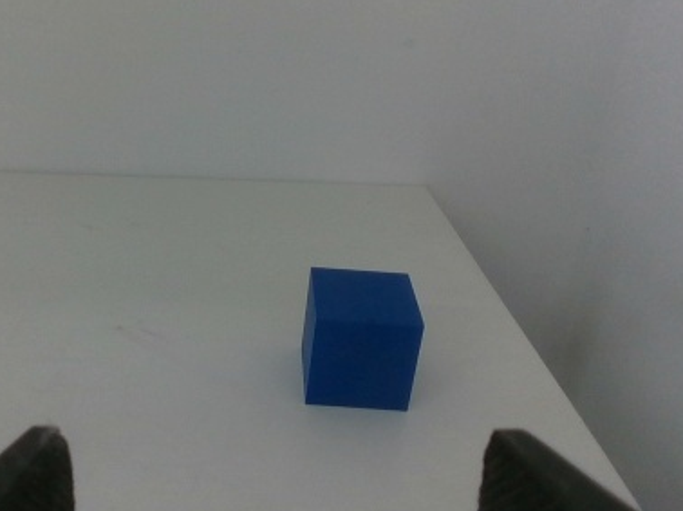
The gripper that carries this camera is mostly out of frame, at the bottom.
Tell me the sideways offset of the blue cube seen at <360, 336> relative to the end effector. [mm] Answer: Looks like 49 mm to the right.
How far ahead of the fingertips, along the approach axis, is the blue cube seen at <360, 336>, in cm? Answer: 23.7 cm or so.
